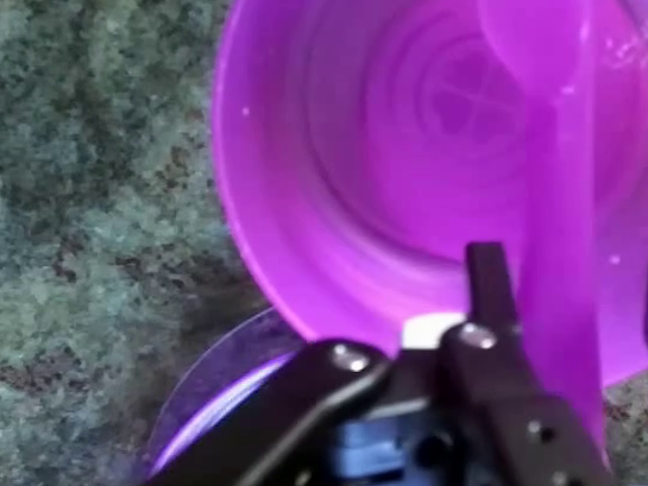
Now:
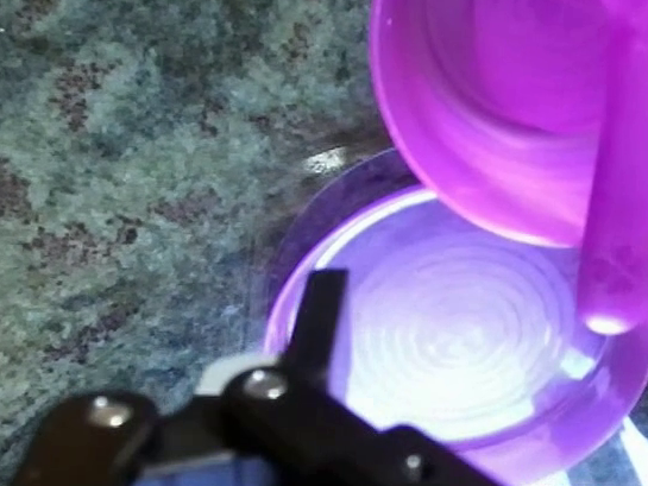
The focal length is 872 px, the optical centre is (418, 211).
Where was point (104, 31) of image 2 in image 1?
out of view
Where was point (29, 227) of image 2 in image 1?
out of view
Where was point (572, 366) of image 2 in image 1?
out of view
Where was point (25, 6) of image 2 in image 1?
out of view
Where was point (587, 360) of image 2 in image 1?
out of view
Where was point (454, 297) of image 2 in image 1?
hidden
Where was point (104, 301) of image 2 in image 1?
out of view
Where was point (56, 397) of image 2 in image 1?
out of view
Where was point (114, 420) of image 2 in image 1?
on the gripper
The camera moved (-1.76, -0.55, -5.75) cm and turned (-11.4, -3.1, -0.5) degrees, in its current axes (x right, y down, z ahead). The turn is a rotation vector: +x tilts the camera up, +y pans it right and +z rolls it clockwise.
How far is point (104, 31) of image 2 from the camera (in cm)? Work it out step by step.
In image 1: out of view, so can't triangulate
Depth by eye: about 33.2 cm
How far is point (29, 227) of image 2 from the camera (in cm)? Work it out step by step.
In image 1: out of view, so can't triangulate
Depth by eye: about 36.8 cm
